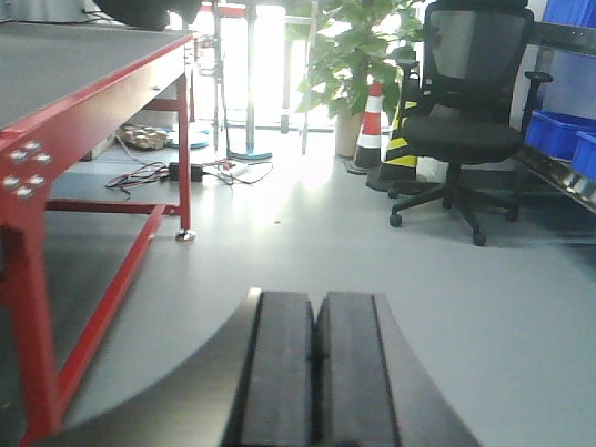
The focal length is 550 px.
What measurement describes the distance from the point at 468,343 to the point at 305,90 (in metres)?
2.016

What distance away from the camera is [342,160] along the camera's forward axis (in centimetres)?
338.3

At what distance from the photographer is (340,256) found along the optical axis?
2175mm

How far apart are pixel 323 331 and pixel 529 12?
2.691m

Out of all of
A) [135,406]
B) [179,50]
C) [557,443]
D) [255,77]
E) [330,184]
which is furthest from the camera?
[255,77]

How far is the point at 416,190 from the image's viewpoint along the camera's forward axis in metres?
2.811

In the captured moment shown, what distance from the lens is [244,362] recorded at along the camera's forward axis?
9.5cm

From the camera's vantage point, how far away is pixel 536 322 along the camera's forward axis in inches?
71.10

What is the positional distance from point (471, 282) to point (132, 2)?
1.706 m

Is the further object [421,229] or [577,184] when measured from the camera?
[421,229]

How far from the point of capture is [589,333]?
69.36 inches

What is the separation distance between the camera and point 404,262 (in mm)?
2157

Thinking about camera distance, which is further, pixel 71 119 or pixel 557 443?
pixel 557 443

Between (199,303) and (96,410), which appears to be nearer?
(96,410)

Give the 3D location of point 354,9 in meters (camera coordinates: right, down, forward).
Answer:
(0.308, -1.166, 2.972)

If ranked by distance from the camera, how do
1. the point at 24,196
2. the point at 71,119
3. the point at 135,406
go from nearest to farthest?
the point at 135,406 → the point at 24,196 → the point at 71,119

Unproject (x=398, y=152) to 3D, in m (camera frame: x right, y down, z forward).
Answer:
(0.533, -0.376, 2.885)

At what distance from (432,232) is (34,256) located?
1.909 metres

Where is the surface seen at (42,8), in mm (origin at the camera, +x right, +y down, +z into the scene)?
(-905, -765, 1962)

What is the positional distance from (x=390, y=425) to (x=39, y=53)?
1.223m

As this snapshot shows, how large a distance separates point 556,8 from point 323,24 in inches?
50.55

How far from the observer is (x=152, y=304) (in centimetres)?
181.5

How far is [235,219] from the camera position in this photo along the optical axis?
8.135ft
